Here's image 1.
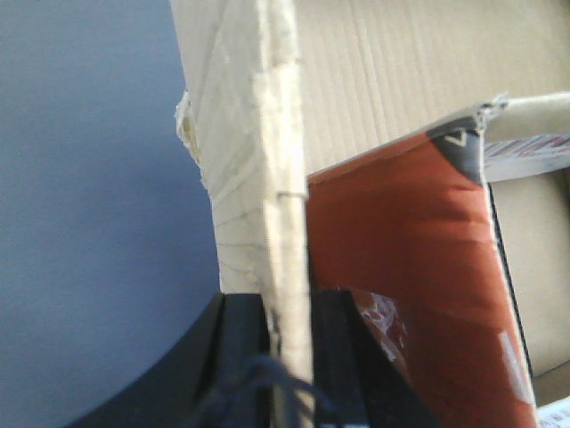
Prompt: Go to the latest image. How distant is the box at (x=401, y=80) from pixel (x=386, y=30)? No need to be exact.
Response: 3 cm

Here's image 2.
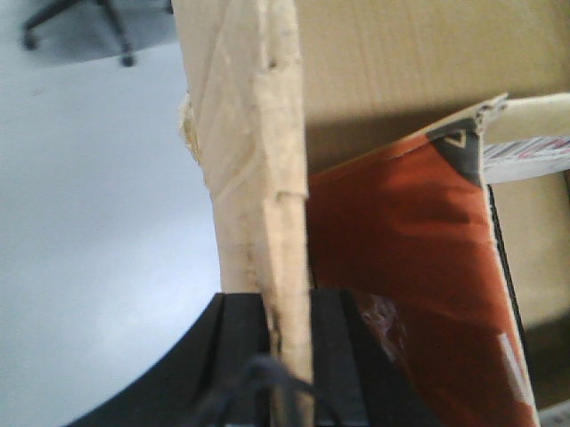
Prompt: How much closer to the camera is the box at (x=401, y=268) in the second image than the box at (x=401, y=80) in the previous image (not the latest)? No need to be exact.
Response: 8 cm

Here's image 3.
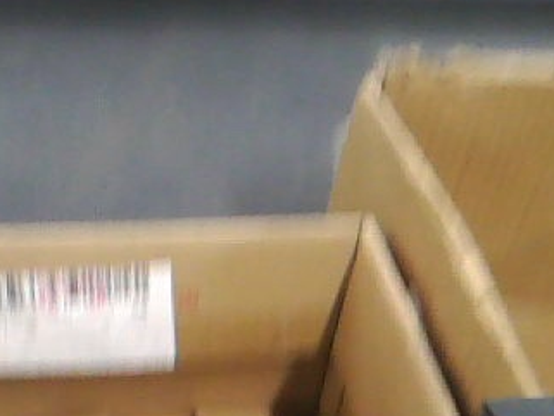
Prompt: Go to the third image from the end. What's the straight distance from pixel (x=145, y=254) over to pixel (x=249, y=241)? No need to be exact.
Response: 37 cm

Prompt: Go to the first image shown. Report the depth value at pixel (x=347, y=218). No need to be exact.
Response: 17 cm

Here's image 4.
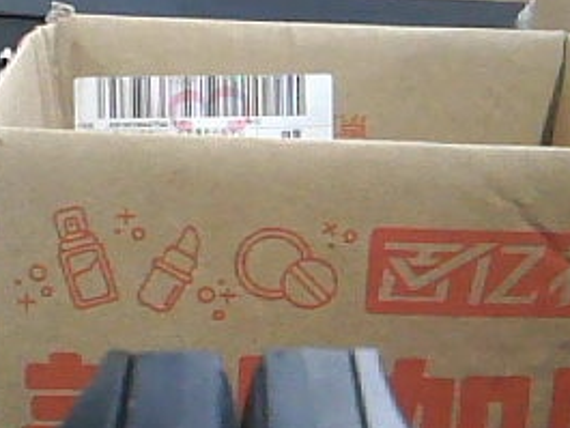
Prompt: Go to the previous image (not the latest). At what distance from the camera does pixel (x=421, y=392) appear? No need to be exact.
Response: 33 cm

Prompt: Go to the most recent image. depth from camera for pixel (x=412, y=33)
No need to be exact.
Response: 41 cm

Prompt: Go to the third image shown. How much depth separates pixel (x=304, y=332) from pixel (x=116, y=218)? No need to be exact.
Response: 19 cm

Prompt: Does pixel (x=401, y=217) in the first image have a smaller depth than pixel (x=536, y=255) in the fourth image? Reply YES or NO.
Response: YES

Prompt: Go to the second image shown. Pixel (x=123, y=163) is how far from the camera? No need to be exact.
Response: 106 cm

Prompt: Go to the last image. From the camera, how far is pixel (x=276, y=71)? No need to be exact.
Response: 40 cm

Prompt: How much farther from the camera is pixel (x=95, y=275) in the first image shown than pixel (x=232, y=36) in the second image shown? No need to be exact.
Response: 33 cm

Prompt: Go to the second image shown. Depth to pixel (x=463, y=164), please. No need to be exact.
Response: 17 cm

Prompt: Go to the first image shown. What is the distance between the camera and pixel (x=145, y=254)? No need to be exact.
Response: 45 cm

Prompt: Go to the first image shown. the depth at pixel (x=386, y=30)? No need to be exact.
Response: 29 cm

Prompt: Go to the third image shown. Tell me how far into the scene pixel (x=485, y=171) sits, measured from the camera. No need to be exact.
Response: 51 cm

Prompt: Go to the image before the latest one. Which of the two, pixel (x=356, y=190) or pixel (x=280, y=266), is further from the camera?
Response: pixel (x=356, y=190)

